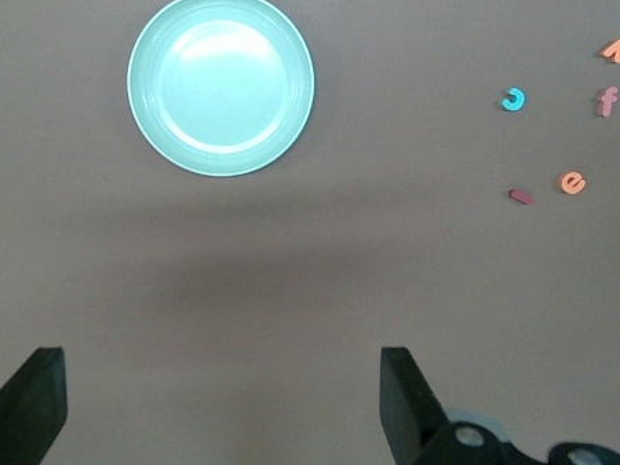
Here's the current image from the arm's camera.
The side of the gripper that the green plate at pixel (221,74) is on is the left.
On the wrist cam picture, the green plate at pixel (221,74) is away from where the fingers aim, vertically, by 4.5 inches up.
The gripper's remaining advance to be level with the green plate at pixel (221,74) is 17.0 inches.
